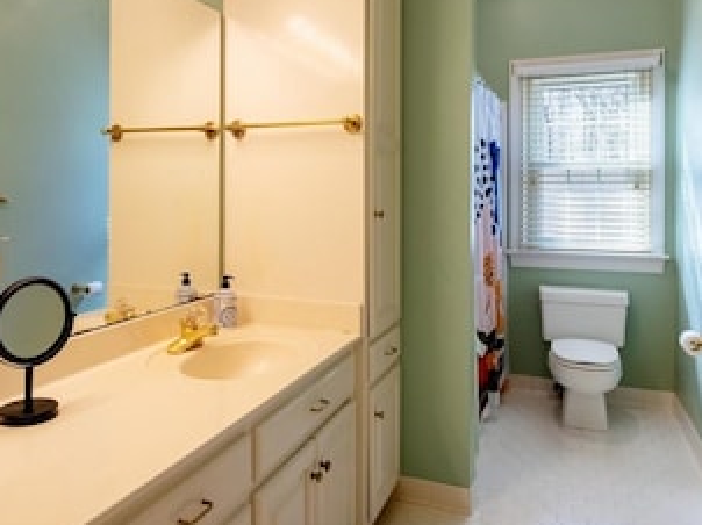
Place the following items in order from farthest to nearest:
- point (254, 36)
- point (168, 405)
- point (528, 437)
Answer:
point (528, 437) → point (254, 36) → point (168, 405)

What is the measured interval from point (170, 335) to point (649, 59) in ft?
9.92

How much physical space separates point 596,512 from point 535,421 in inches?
33.1

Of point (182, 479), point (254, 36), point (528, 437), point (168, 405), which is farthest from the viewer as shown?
point (528, 437)

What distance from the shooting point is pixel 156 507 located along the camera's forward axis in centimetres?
99

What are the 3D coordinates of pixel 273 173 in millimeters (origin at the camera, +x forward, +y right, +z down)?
(1964, -281, -327)

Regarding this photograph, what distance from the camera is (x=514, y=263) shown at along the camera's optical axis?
366 cm

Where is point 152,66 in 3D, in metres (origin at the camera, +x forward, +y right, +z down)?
(1.71, -0.63, -0.63)

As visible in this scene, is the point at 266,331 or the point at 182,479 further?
the point at 266,331

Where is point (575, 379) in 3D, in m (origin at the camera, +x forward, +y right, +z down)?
(3.09, 1.13, 0.57)

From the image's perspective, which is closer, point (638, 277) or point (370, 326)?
point (370, 326)

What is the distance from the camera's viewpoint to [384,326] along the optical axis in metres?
2.13

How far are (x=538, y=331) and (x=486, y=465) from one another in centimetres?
112

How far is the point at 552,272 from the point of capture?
362cm

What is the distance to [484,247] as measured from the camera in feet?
9.74

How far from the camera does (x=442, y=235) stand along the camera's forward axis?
2.30 m

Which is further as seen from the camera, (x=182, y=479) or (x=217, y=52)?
(x=217, y=52)

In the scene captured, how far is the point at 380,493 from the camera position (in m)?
2.18

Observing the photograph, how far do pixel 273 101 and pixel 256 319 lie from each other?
77 centimetres

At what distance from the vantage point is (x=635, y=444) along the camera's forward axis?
3031 mm

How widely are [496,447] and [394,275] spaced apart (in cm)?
124

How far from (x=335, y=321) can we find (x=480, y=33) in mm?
2431

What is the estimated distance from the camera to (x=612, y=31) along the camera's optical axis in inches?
129
